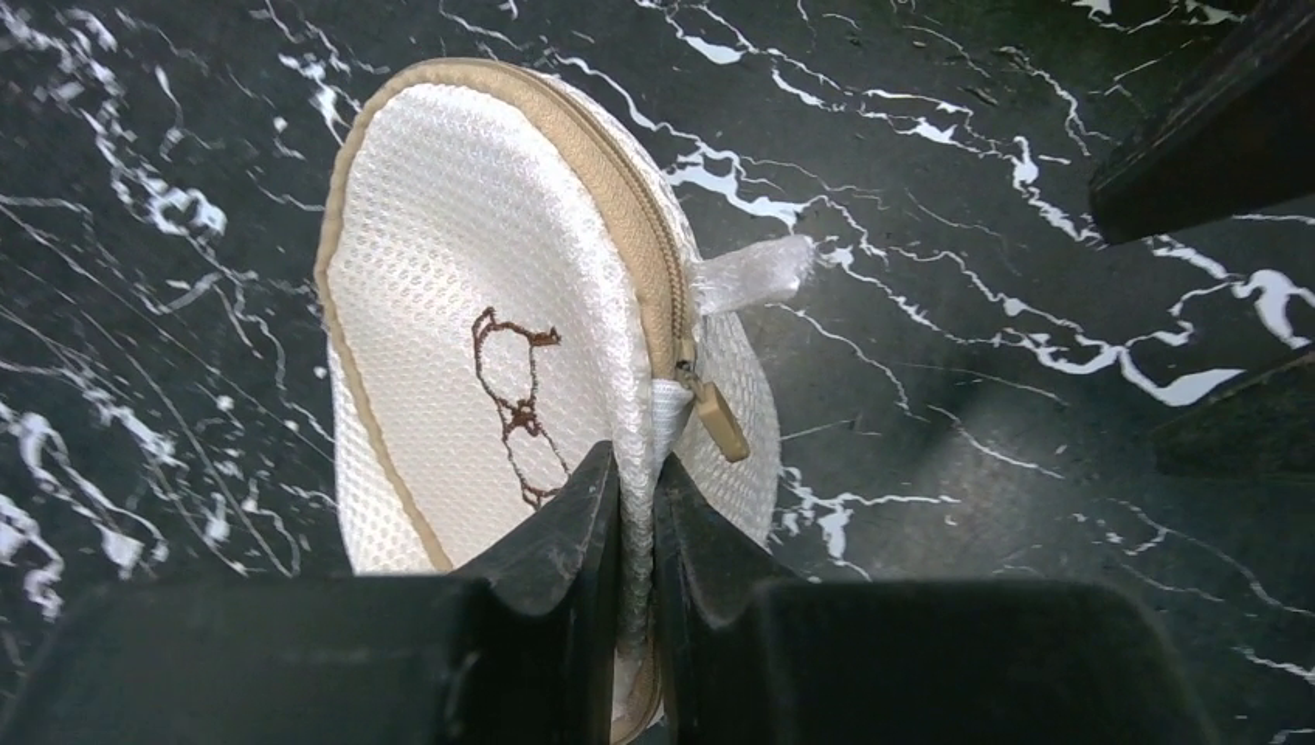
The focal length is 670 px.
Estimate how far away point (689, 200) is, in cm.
28.6
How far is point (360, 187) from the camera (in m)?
0.169
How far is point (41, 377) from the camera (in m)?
0.319
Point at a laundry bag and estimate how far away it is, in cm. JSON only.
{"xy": [518, 283], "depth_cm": 14.6}
